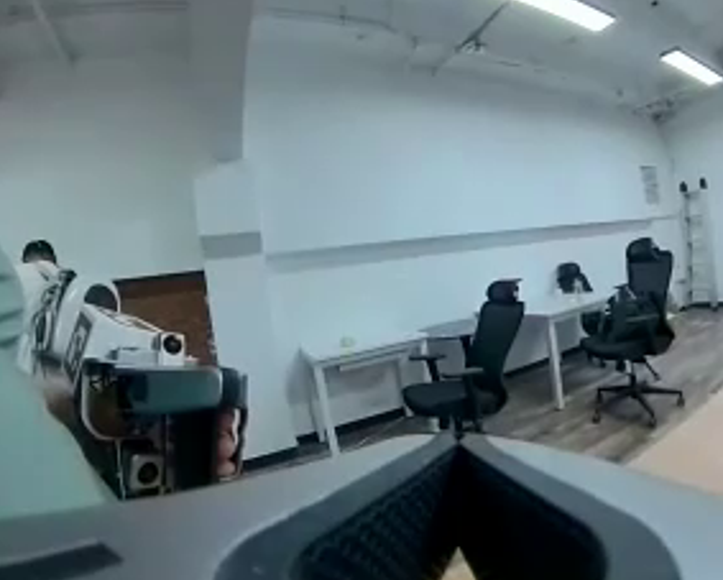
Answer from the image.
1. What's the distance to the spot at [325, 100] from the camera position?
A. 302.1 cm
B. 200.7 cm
A
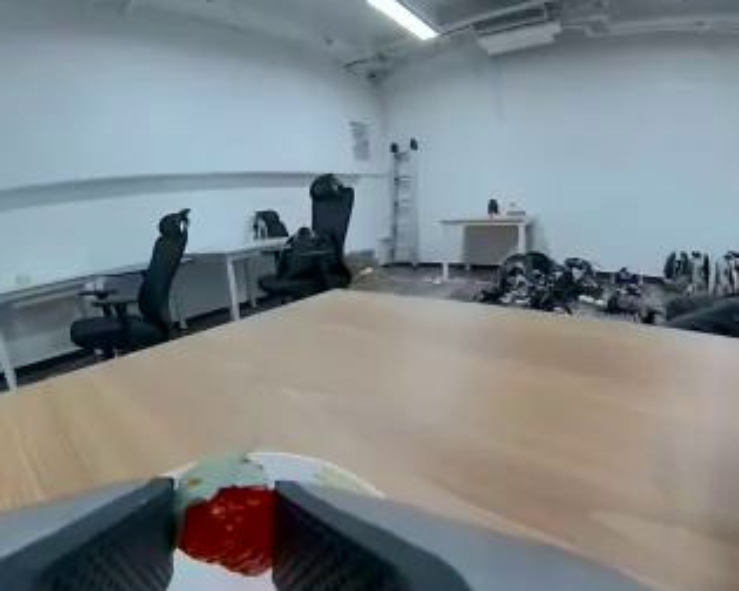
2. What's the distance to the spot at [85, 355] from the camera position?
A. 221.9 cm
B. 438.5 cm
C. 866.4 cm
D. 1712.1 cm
A
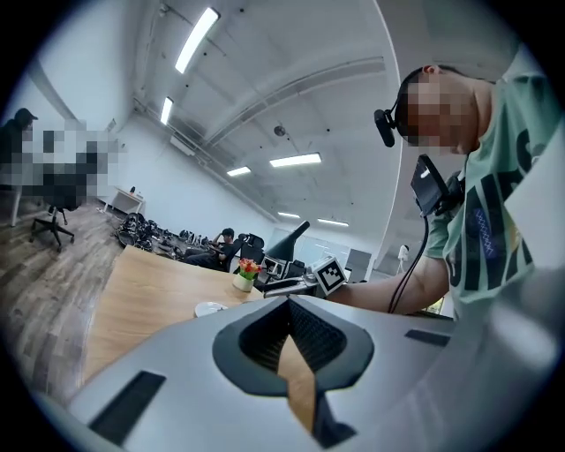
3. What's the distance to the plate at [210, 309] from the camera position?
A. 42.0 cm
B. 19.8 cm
A
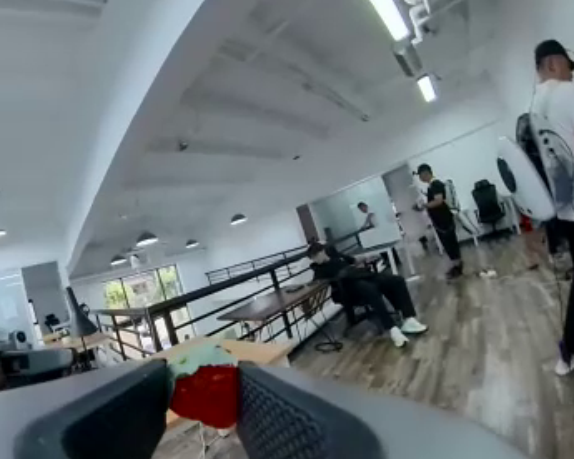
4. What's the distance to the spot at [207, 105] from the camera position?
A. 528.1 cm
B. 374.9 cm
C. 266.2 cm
B
